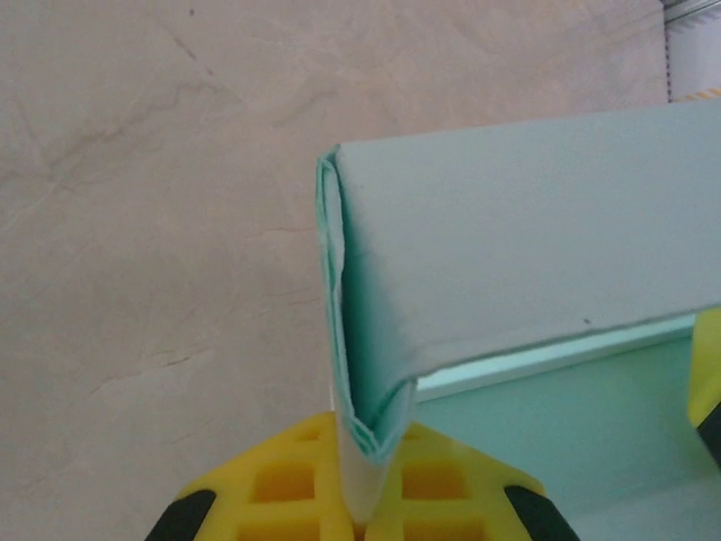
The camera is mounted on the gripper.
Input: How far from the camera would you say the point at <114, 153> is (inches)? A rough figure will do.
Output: 6 inches.
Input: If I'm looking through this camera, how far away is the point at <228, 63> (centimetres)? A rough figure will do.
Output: 17 centimetres.
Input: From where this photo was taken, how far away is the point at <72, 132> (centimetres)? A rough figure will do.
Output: 14 centimetres.
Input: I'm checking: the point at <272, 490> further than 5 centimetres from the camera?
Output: Yes.
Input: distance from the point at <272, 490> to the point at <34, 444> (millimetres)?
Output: 101 millimetres.
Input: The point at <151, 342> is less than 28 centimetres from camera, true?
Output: Yes.
